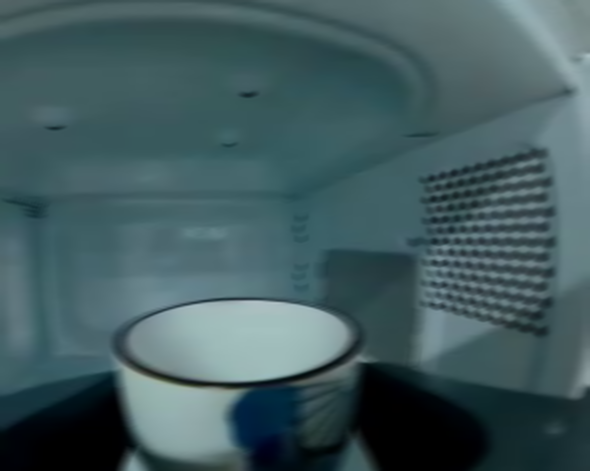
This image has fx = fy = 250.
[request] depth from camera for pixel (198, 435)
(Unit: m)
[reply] 0.06
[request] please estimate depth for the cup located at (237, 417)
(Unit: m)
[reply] 0.06
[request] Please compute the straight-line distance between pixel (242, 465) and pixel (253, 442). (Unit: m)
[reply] 0.01
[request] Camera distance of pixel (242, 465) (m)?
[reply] 0.06
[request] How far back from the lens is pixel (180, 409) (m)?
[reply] 0.06
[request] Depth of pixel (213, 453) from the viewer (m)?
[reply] 0.06
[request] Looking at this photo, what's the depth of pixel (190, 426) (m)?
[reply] 0.06
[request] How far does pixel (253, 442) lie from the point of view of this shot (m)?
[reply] 0.06
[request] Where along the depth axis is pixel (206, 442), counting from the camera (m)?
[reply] 0.06
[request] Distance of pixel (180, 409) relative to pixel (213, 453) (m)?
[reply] 0.02
